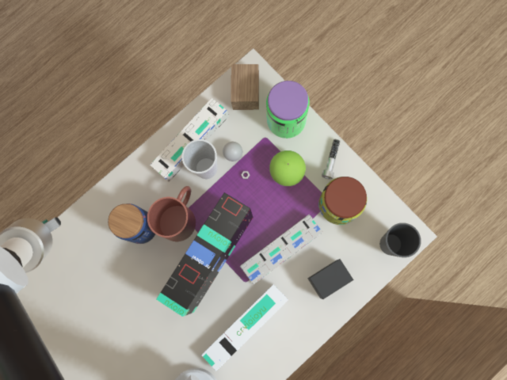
Let me know the depth of the spot at (417, 67). [meters] Roughly is fine. -> 2.12 meters
Depth to the cup at (200, 158), please. [meters] Roughly is fine. -> 1.15 meters
please estimate depth for the spot at (321, 1)
[meters] Roughly is fine. -> 2.19 meters
what is distance of the box at (281, 249) to the camera
[meters] Roughly is fine. -> 1.08 meters
How far into the scene is the block at (245, 86), counting from the camera? [meters] Roughly is fine. -> 1.13 meters
Note to self: check how much farther the spot at (314, 89) is from the camera than the spot at (269, 245). [meters] Roughly is fine. -> 1.04 meters
